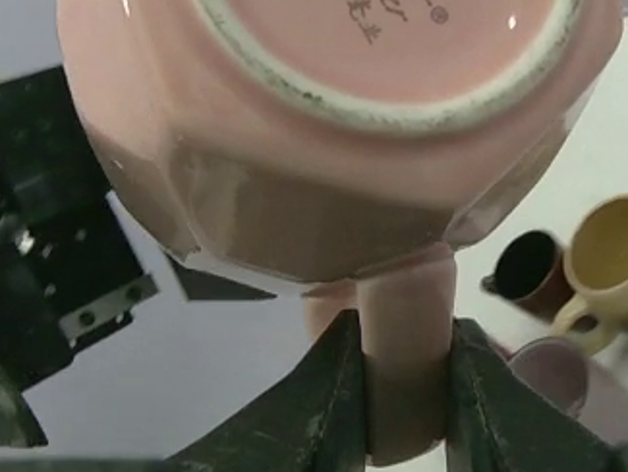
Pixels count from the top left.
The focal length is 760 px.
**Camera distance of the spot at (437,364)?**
roughly 4.9in

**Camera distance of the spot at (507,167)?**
roughly 4.0in

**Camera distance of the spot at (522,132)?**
roughly 4.0in

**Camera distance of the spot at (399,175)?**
roughly 3.8in

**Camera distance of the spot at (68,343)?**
roughly 11.5in

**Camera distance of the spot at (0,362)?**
roughly 10.9in

